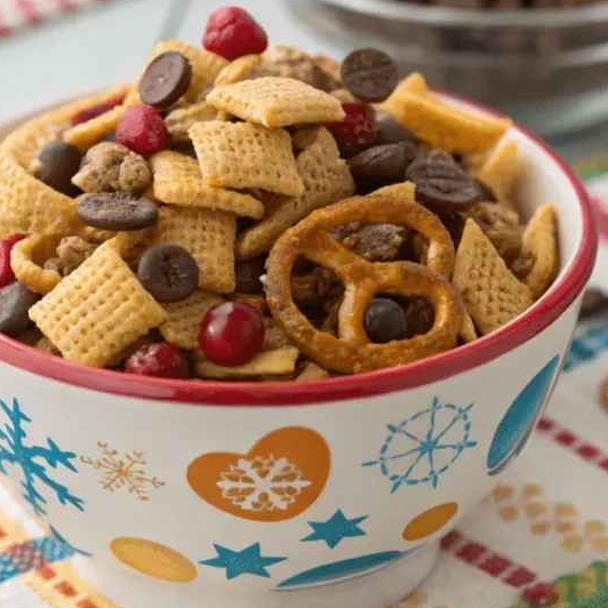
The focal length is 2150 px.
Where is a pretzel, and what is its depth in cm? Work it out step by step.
Pixel: (365, 286)
Edge pixels: (266, 278), (456, 293)
Apparent size = sqrt((456 - 266)**2 + (293 - 278)**2) = 191 px
Actual size ~ 3.5 cm
Distance = focal length * actual size / apparent size = 2150 * 3.5 / 191 = 39.4 cm
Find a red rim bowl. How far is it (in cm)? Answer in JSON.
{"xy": [277, 389], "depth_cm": 38.1}
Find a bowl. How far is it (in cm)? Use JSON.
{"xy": [254, 449], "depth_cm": 38.9}
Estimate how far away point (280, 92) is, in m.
0.412
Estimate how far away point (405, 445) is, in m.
0.395
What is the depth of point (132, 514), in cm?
40.6
